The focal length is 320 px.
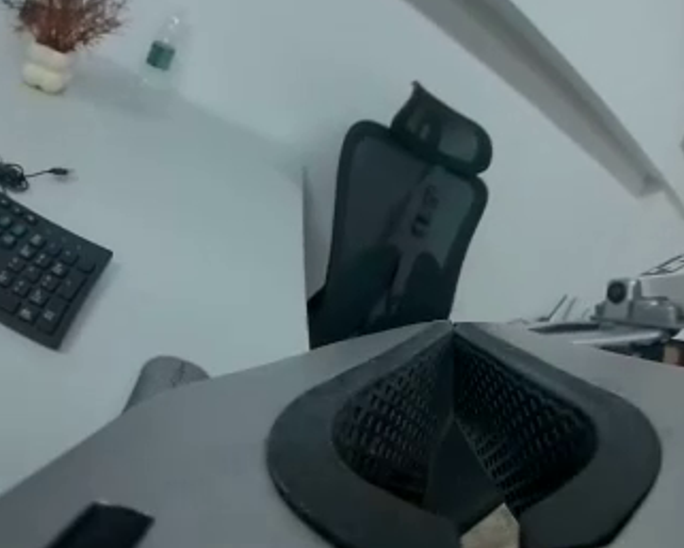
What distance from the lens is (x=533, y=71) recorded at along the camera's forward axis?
842 mm

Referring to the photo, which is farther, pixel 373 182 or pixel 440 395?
pixel 373 182

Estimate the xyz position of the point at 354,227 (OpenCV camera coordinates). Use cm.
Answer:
(2.7, -10.3, 73.6)

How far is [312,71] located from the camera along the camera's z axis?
811 mm

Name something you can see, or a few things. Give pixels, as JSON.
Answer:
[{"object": "small potted plant", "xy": [60, 11]}]

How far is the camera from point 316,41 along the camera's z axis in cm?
75.9

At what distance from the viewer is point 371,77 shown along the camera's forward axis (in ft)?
2.738

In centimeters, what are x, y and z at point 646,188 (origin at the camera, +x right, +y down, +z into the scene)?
(175.2, -38.0, 130.1)

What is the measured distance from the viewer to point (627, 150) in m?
1.077

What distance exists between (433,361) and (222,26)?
0.969 metres

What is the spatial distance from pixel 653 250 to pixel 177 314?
2663 millimetres

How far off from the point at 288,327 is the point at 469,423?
331mm

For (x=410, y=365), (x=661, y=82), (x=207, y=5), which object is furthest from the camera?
(x=661, y=82)

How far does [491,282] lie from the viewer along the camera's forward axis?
146.3cm

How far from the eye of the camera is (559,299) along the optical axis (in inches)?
66.52

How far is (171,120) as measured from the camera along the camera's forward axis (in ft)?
2.279

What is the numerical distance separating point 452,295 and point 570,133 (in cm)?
86.9

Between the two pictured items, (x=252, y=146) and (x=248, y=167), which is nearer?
(x=248, y=167)
